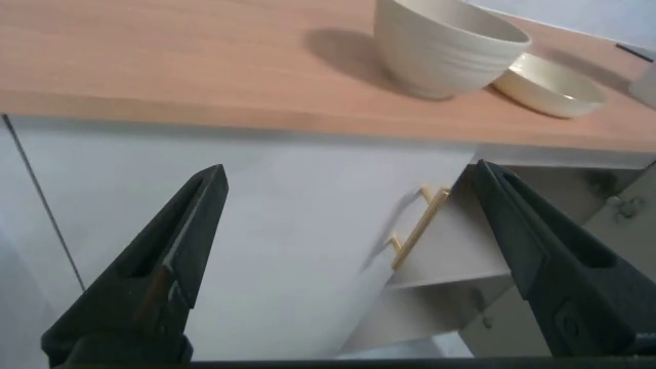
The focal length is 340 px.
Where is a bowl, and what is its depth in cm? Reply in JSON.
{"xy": [449, 46], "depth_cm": 23.1}
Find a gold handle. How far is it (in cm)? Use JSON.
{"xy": [436, 200], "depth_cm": 32.9}
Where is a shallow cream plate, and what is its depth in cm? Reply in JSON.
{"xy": [568, 101], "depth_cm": 31.5}
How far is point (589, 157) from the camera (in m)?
0.388
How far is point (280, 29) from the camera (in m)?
0.335
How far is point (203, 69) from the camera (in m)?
0.231
